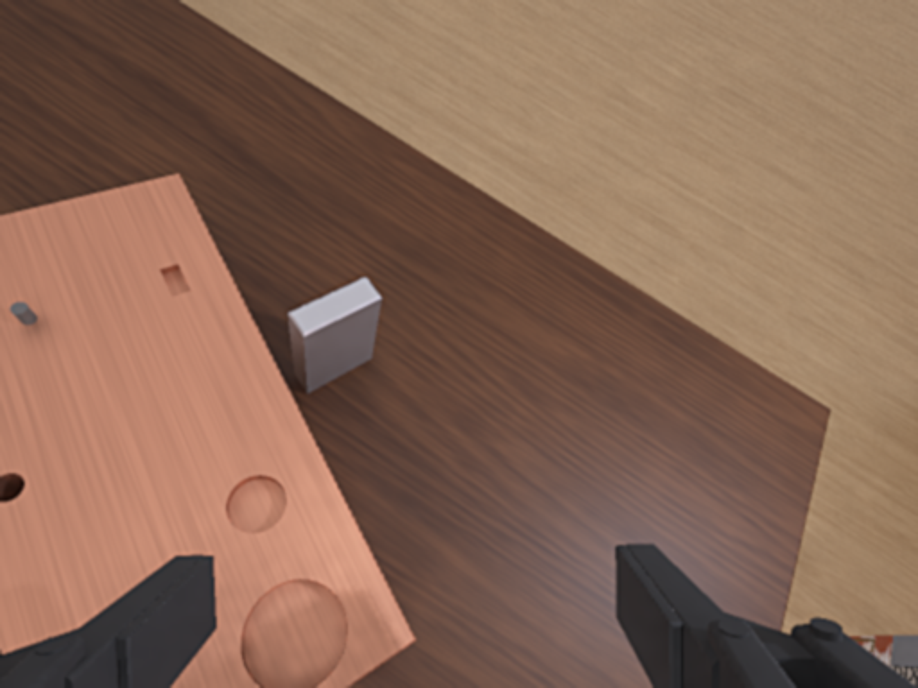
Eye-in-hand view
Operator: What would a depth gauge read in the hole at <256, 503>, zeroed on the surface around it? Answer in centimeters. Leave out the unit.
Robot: 0.5
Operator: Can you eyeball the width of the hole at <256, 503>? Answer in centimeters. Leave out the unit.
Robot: 1.9
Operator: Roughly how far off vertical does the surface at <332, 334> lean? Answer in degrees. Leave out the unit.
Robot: 0
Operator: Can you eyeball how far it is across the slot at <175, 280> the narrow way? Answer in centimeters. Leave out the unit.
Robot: 0.7
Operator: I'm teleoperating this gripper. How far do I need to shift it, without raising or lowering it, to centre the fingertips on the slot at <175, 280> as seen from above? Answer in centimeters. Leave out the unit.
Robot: 14.1
